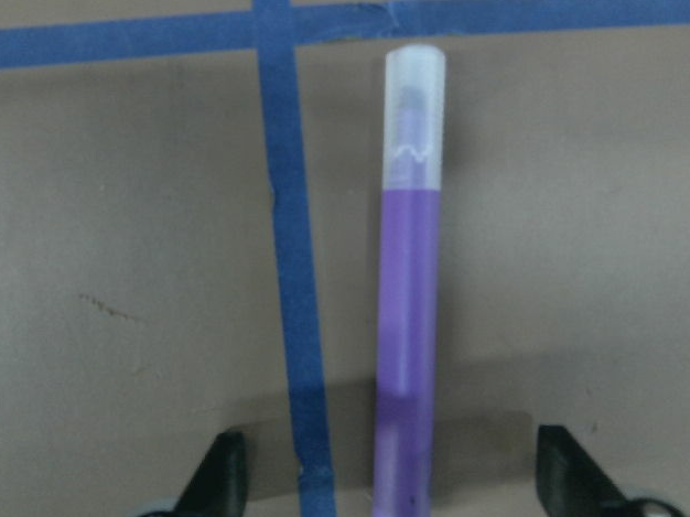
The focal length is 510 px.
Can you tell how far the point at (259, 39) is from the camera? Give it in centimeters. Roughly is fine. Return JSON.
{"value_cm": 14}

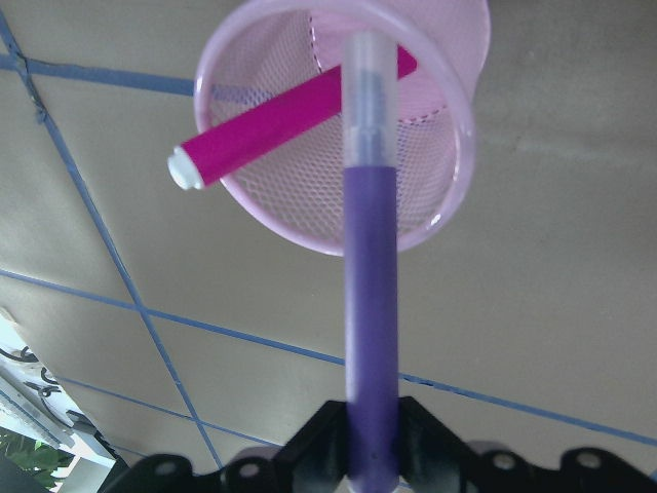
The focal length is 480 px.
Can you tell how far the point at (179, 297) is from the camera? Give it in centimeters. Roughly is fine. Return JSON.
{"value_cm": 43}

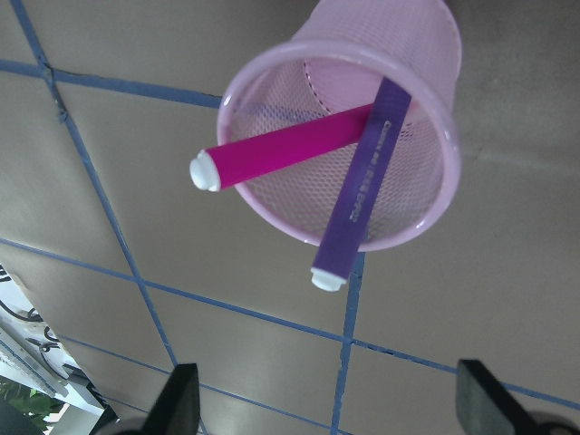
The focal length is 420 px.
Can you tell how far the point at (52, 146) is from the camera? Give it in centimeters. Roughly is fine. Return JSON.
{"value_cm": 36}

